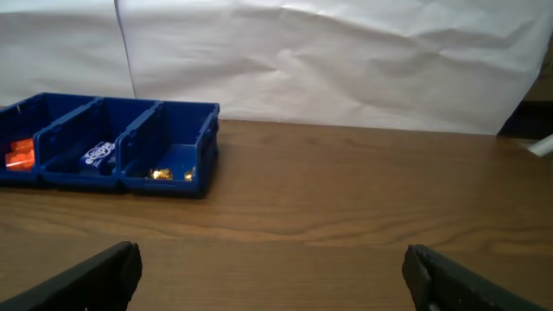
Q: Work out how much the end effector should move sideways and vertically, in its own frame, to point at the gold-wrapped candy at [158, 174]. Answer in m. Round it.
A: left: 0.16 / down: 0.12
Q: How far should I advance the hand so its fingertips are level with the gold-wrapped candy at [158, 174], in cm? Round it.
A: 25
